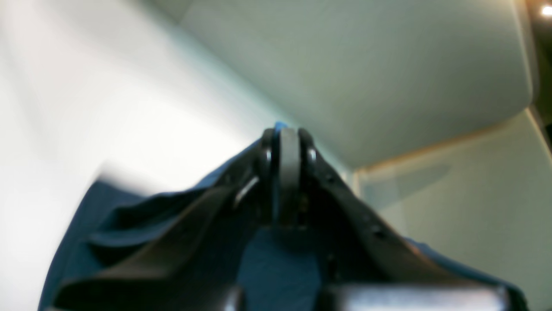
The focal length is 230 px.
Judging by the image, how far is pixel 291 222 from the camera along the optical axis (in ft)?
0.337

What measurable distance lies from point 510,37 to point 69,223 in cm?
75.5

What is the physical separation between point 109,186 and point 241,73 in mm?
352

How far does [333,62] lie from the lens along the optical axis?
494 mm

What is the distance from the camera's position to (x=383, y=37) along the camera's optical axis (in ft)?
1.466

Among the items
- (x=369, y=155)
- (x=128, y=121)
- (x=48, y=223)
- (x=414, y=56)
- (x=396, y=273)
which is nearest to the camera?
(x=396, y=273)

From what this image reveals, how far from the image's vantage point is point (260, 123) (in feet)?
1.737

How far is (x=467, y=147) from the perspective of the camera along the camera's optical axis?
0.690 meters

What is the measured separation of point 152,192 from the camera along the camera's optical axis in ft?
1.064

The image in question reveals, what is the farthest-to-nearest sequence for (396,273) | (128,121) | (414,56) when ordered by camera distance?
(414,56), (128,121), (396,273)

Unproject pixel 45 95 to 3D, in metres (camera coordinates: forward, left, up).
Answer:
(0.279, 0.284, 0.076)

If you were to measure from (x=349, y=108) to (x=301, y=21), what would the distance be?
0.784 ft

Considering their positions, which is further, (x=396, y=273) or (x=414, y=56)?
(x=414, y=56)

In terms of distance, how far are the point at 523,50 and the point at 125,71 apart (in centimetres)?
73.0

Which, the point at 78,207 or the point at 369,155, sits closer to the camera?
the point at 78,207

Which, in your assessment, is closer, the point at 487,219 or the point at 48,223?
the point at 48,223

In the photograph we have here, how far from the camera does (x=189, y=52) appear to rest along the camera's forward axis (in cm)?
45.7

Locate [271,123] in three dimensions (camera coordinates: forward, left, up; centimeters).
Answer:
(55.6, 2.3, 8.1)

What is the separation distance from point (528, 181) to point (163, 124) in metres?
0.833

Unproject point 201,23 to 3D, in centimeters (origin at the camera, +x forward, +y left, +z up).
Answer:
(45.2, 15.3, 25.9)

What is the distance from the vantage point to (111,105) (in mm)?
327

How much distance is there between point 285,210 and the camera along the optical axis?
101 mm

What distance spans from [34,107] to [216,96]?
264mm
